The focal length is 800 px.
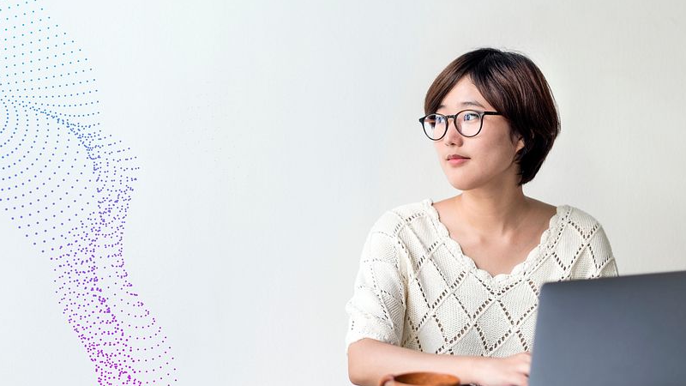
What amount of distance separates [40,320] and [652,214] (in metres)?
1.82

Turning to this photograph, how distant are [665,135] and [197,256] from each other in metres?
1.46

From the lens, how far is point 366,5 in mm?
2340

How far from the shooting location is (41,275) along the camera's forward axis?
7.17 ft

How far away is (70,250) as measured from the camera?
7.24 feet

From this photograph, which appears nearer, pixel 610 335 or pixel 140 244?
pixel 610 335

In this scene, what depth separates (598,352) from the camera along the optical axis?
1.18 m

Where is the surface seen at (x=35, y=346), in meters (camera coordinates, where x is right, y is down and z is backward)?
(-0.83, 0.41, -2.18)

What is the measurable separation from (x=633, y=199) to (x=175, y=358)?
1455 mm

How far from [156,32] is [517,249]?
114 cm

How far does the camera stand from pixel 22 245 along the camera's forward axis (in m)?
2.17

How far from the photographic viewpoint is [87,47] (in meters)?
2.19

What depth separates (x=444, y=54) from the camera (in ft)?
7.81

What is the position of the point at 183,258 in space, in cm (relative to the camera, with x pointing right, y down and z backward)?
(-45, 19, -227)

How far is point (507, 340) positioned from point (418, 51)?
37.4 inches

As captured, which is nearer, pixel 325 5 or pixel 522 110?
pixel 522 110

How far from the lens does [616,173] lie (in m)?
2.46

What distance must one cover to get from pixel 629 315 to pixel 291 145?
1.31 meters

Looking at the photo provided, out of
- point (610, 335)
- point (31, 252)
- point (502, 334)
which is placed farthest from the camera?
point (31, 252)

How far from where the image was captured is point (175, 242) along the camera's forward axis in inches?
89.2

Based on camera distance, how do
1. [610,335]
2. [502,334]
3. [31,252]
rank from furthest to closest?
[31,252] > [502,334] > [610,335]

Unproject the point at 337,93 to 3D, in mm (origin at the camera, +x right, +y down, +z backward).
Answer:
(-16, -288, -2341)

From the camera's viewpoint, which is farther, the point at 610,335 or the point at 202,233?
the point at 202,233
